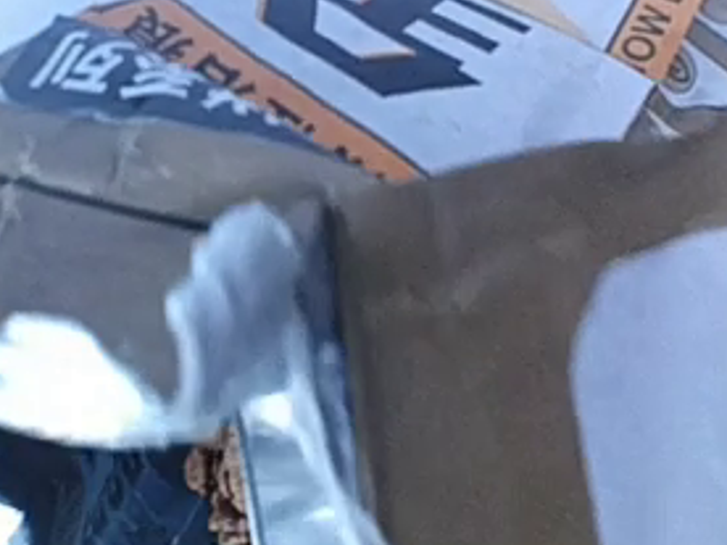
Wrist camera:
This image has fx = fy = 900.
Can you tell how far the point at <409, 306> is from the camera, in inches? 3
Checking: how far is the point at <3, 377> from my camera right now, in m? 0.08
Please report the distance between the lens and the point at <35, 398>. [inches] 3
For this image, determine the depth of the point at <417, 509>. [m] 0.07
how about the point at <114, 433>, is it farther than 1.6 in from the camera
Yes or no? yes
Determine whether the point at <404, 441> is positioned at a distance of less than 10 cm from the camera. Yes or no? yes
